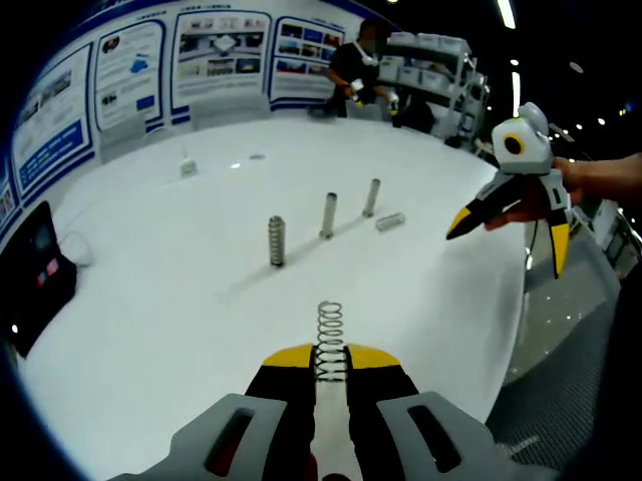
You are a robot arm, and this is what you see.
What's the camera depth reading for the surface at column 411, row 187?
A) 25 centimeters
B) 42 centimeters
C) 72 centimeters

B

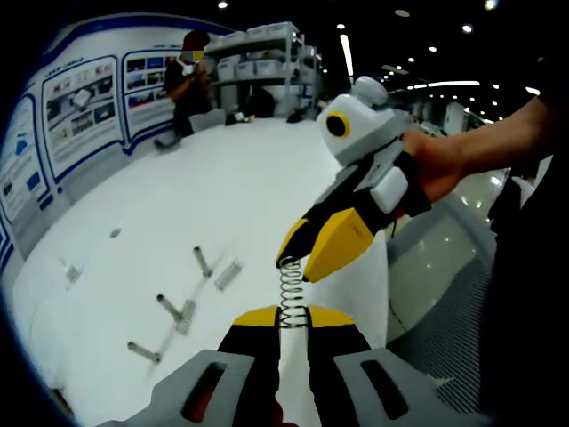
What's the camera depth reading for the surface at column 266, row 224?
A) 37 centimeters
B) 69 centimeters

A

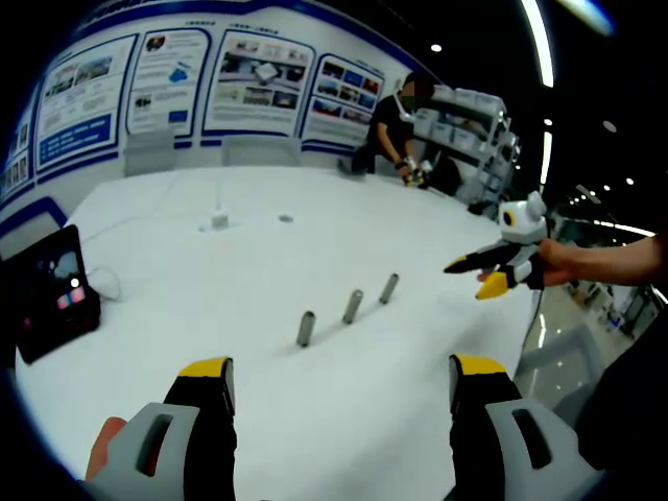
What's the camera depth reading for the surface at column 352, row 409?
A) 20 centimeters
B) 11 centimeters

A

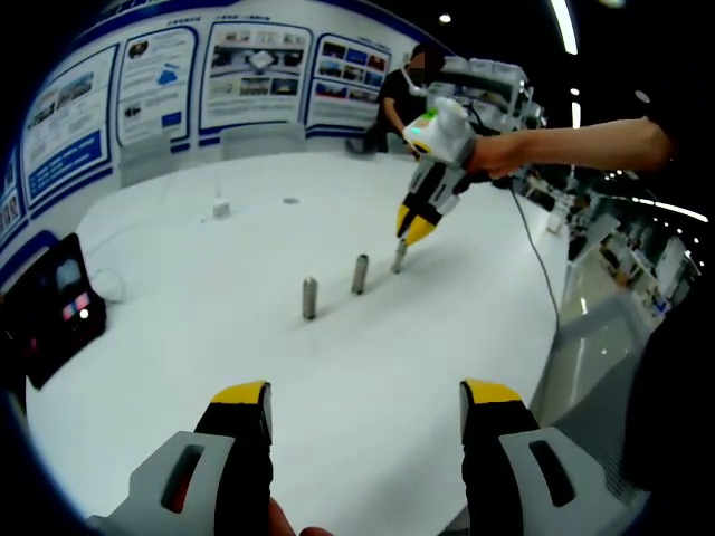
What's the camera depth reading for the pins seen at column 360, row 273?
A) 44 centimeters
B) 29 centimeters
C) 19 centimeters

B

